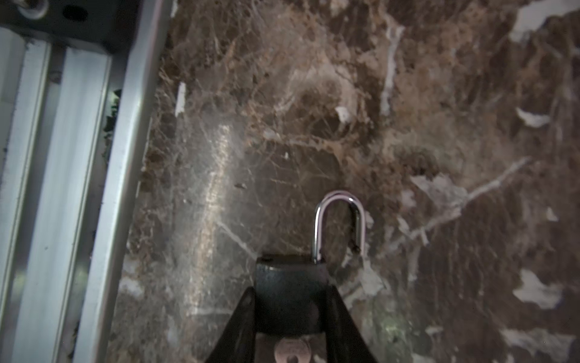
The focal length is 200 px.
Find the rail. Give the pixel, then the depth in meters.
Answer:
[62, 188], 0.099 meters

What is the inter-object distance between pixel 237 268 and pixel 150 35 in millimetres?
114

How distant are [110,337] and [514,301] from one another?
20.1 cm

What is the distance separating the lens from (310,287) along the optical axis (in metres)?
0.09

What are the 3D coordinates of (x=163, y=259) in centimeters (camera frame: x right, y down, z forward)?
(-6.1, 3.6, 10.0)

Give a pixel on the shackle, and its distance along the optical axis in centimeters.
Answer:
(339, 217), 10.0 centimeters

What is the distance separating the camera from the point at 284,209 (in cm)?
10.0

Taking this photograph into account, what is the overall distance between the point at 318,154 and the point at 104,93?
4.27 inches

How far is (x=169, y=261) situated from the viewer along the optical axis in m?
0.10

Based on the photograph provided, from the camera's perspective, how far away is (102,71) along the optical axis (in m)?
0.10

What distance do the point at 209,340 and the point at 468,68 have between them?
0.588ft

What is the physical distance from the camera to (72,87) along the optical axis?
0.323 ft

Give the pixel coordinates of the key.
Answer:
(292,351)

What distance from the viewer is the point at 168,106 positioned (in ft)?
0.33

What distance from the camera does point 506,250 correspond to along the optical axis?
0.10 meters

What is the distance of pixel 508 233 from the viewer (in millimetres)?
101

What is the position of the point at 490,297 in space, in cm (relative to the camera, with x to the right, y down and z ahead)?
(10.1, 5.3, 10.1)
